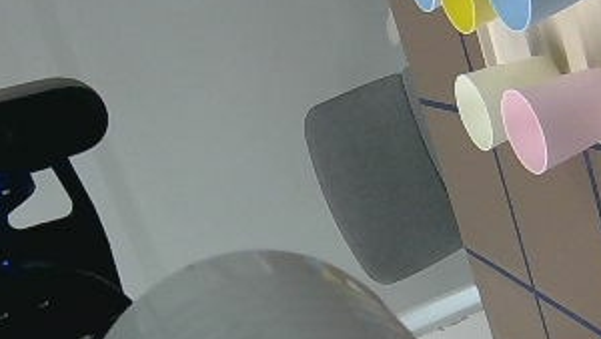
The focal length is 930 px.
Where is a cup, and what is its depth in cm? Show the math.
Location: (553, 119)
Opposite edges: (551, 81), (585, 150)
Span in the image = √((585 − 551)² + (150 − 81)²) = 77 px
Actual span ≈ 6.3 cm
Distance from the camera = focal length × actual span ÷ span in the image = 930 × 6.3 ÷ 77 = 76.1 cm
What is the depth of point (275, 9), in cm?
219.2
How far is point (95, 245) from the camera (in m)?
0.29
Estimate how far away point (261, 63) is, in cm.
222.5
